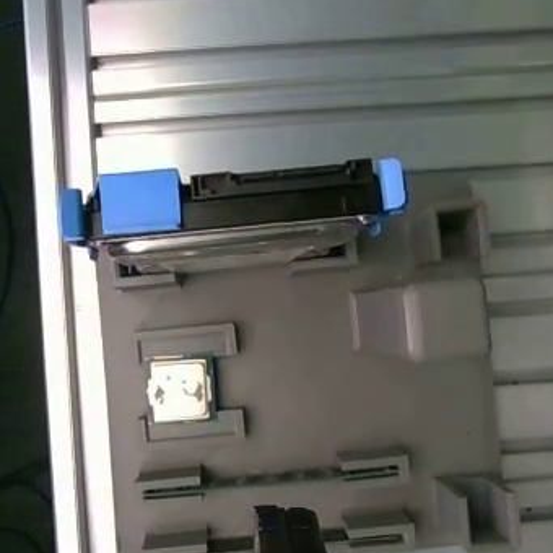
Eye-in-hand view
the processor chip physical width: 1.4 inches
distance camera to the grey fixture tray: 14.2 inches
measured depth of the worktop: 14.7 inches
further back: the processor chip or the disk: the processor chip
